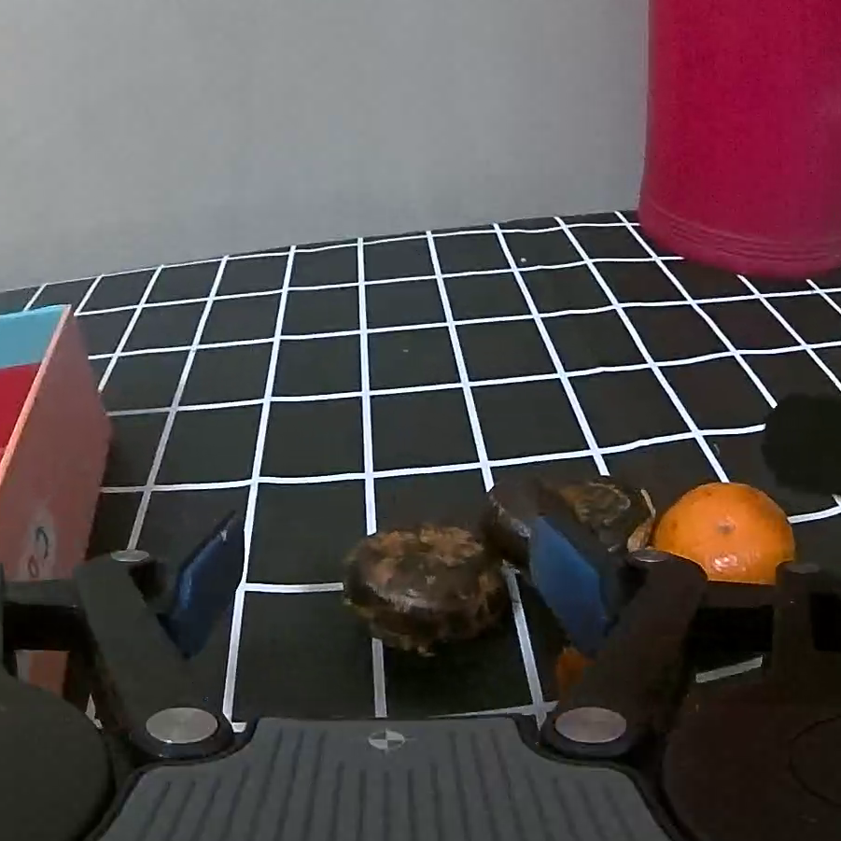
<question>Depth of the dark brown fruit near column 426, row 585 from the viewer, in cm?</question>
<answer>15.7 cm.</answer>
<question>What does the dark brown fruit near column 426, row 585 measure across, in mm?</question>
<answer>About 37 mm, judging by the image.</answer>
